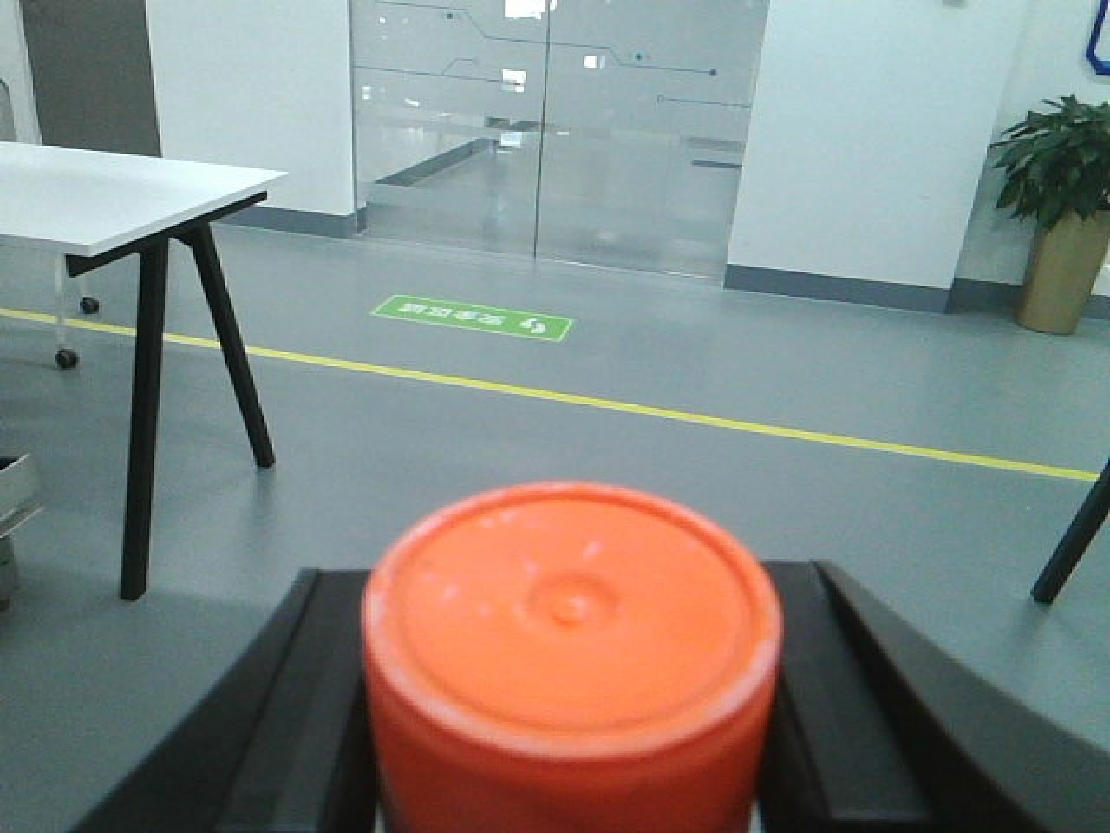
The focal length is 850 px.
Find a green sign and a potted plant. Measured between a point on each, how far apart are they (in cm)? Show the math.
Green sign: at (453, 313), depth ~ 335.2 cm
Potted plant: at (1053, 160), depth ~ 341.1 cm
Difference in the image plane ~ 245.6 cm
Depth difference = 341.1 - 335.2 = 5.9 cm
Straight-line distance = sqrt(difference in the image plane**2 + depth difference**2) = sqrt(245.6**2 + 5.9**2) = 245.7 cm
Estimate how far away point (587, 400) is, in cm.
268.3
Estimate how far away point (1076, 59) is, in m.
3.440
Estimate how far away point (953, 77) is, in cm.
347.2
